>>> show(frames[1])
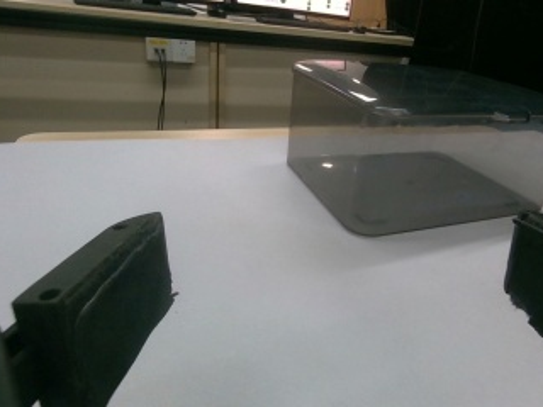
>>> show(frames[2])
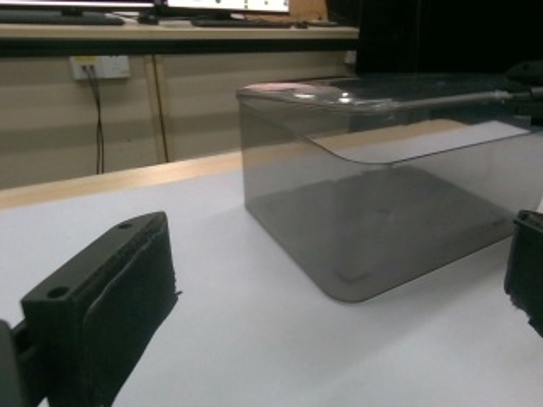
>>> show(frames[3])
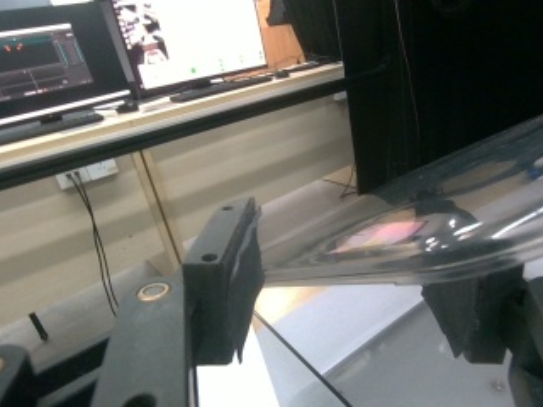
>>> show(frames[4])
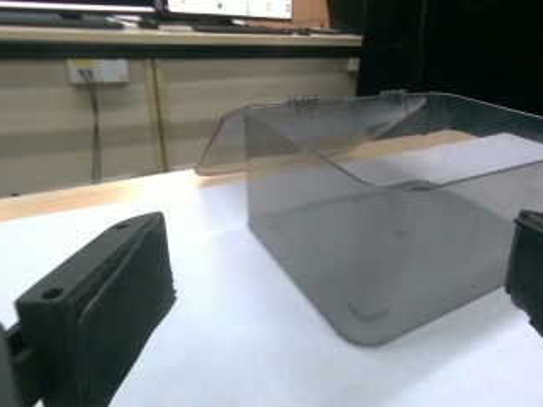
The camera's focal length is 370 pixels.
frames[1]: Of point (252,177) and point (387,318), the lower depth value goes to point (387,318).
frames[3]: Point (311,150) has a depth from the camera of six feet.
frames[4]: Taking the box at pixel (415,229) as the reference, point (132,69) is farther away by four feet.
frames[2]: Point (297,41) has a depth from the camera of four feet.
